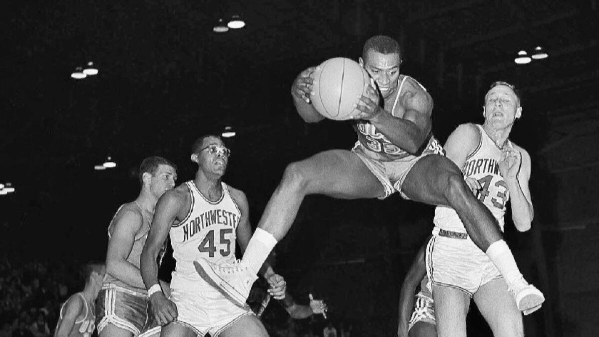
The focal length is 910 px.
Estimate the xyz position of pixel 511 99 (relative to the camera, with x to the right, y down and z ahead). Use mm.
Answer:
(1142, -369, 4902)

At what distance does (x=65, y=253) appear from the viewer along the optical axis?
12836mm

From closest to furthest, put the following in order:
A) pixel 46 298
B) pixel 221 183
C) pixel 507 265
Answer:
pixel 507 265, pixel 221 183, pixel 46 298

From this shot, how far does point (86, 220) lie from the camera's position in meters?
13.1

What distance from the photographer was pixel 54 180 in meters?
13.1

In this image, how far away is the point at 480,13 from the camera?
10641mm

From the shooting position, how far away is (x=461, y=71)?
11.9 m

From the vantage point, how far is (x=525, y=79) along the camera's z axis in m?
12.4

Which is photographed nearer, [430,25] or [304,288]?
[430,25]

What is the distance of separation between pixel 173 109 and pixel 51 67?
1.89 metres

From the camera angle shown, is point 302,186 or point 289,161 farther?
point 289,161

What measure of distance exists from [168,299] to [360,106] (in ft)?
6.75

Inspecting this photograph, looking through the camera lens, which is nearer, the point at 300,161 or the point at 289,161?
the point at 300,161

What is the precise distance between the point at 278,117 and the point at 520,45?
11.8 ft

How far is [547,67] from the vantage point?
12.2 metres

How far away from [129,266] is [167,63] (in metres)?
5.66

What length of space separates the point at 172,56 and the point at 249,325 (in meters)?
6.38

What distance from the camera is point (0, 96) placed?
37.9 feet

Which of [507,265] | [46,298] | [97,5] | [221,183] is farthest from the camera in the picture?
[46,298]

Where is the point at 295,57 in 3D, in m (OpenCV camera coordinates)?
(-0.05, -1.39, 11.41)

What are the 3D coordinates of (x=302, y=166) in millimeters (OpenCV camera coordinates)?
(13, -8, 4273)

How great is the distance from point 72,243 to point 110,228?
6.73m

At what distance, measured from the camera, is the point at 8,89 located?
11.5 m
